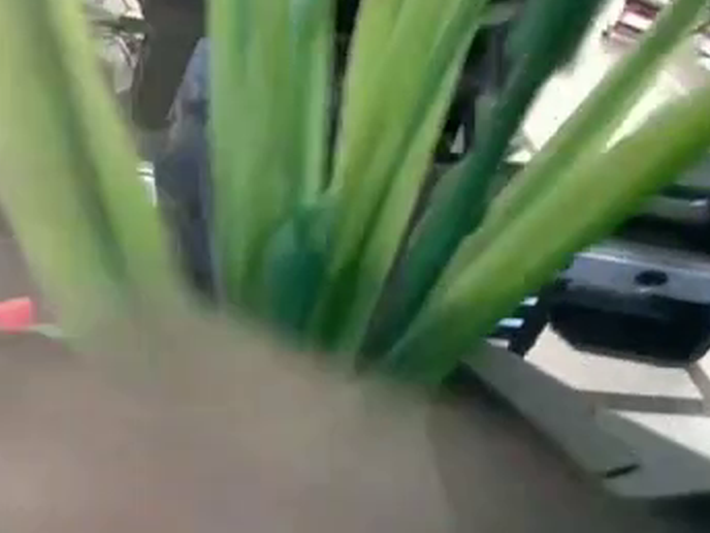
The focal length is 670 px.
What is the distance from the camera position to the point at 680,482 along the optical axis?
0.209 feet

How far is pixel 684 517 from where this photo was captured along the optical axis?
0.167 ft

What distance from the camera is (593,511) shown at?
0.061 meters

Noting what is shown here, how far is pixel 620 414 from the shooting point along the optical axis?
214.8cm

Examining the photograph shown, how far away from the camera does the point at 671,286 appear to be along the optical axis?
0.521 feet

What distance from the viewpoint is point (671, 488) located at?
0.062 m

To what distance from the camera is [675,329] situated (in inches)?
6.56

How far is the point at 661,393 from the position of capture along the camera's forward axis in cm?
227.1
